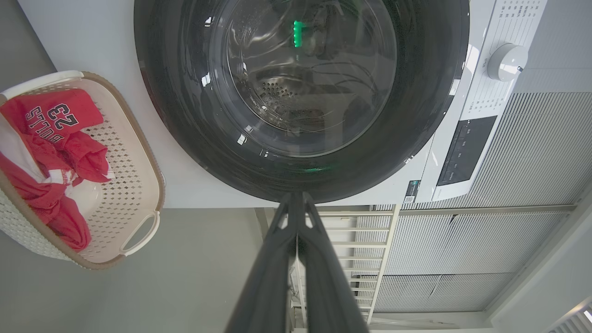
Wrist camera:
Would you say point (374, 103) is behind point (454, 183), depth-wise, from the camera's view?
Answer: nope
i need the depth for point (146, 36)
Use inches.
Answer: 13 inches
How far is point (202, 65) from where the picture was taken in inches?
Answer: 15 inches
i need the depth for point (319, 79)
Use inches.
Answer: 16 inches
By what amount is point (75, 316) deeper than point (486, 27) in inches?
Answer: 3 inches
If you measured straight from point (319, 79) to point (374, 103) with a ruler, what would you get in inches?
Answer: 4 inches
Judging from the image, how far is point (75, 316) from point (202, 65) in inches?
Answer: 21 inches
